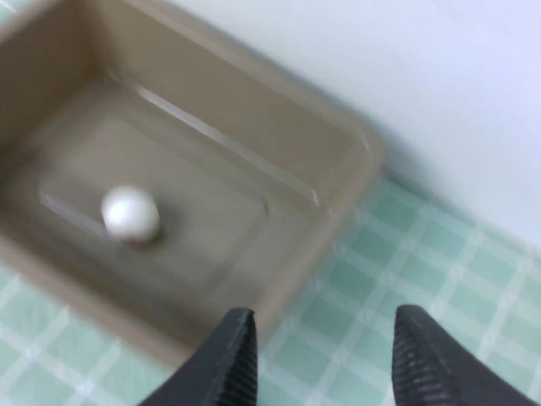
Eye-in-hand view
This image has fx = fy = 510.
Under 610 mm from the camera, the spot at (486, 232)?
Yes.

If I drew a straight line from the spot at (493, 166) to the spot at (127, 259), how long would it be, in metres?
Around 0.296 m, point to point.

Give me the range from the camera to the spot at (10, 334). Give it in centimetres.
Its depth is about 38.3 cm.

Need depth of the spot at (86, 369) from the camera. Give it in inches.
The camera is 14.8 in from the spot at (86, 369).

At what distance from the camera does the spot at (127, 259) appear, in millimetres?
Maybe 412 mm.

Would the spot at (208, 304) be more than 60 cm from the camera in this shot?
No.

